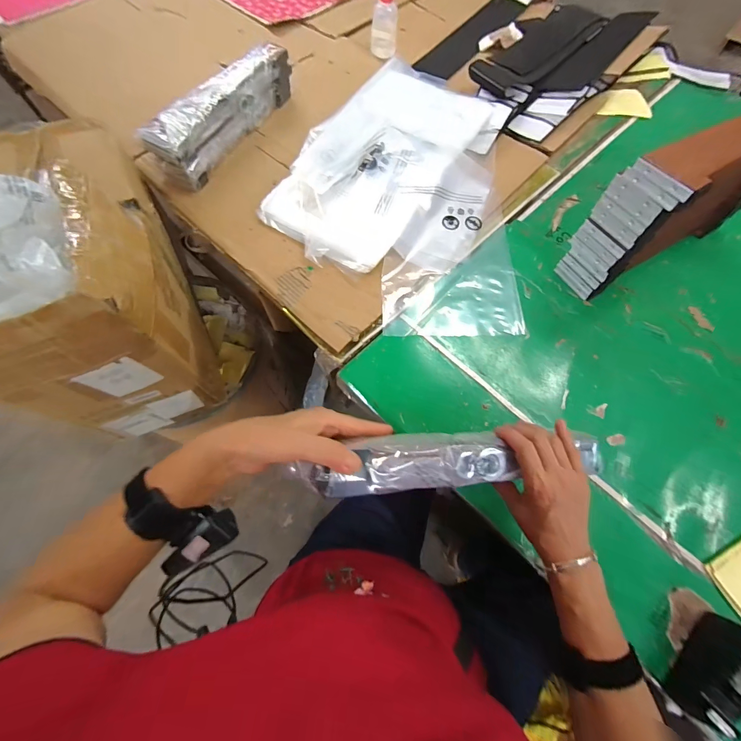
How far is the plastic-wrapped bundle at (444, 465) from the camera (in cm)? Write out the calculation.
Opposite edges: (293, 473), (598, 445)
True span ≈ 33.8 cm
Apparent span = sqrt((598 - 293)^2 + (473 - 445)^2) = 306 px
Focal length ≈ 350 px
Depth = focal length * true span / apparent span = 350 * 33.8 / 306 = 38.7 cm
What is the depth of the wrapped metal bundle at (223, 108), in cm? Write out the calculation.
Opposite edges: (163, 165), (285, 48)
True span ≈ 34.4 cm
Apparent span = sqrt((285 - 163)^2 + (165 - 48)^2) = 169 px
Depth = focal length * true span / apparent span = 350 * 34.4 / 169 = 71.2 cm
